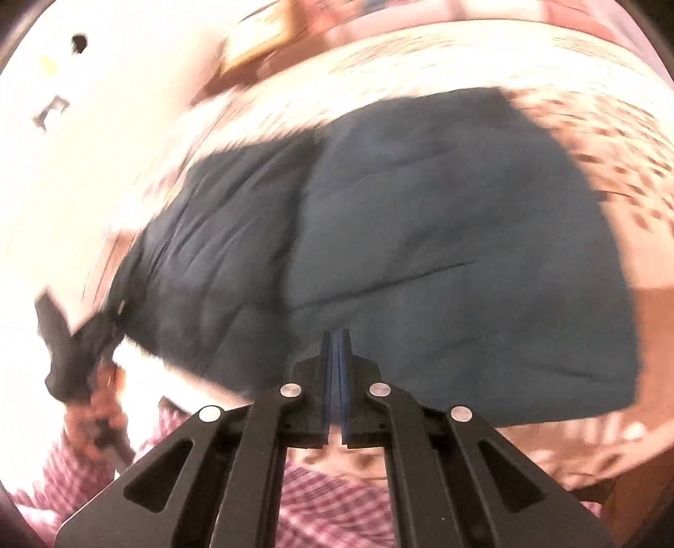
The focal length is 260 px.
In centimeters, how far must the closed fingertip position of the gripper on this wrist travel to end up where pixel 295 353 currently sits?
9.1

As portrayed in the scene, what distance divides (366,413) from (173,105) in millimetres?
1411

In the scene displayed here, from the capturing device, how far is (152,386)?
345mm

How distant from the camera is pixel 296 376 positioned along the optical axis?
91 millimetres

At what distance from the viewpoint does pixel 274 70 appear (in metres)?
0.741

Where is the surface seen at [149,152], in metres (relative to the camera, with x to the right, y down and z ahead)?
(-0.795, -0.535, 0.820)

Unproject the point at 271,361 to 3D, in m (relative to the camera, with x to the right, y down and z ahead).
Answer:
(-0.054, 0.073, 0.212)

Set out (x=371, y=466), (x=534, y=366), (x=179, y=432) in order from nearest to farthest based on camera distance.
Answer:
(x=179, y=432) < (x=534, y=366) < (x=371, y=466)

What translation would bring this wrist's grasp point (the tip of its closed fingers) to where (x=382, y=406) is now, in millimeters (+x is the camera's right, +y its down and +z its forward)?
(14, 3, -58)

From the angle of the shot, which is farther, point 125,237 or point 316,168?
point 125,237

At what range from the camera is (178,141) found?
71.2 cm

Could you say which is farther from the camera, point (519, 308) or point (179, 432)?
point (519, 308)

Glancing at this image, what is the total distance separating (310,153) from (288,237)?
108mm

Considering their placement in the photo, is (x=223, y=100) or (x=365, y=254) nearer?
(x=365, y=254)

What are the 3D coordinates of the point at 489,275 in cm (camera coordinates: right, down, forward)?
(10.5, 0.0, 15.5)

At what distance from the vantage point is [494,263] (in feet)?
0.521

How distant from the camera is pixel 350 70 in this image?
1.566ft

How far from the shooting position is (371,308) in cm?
17.7

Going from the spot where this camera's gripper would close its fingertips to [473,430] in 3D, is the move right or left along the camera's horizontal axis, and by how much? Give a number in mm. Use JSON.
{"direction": "right", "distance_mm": 38}

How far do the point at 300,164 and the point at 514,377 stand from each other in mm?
283

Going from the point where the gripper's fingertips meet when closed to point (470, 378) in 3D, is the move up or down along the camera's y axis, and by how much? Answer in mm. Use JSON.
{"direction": "down", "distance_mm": 24}

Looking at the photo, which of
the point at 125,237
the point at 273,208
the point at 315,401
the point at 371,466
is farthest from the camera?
the point at 125,237

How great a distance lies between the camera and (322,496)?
206mm

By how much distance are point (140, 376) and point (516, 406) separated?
568 millimetres

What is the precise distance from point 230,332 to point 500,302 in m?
0.228

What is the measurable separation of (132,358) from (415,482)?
590 mm

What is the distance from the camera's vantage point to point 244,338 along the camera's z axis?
0.736 ft
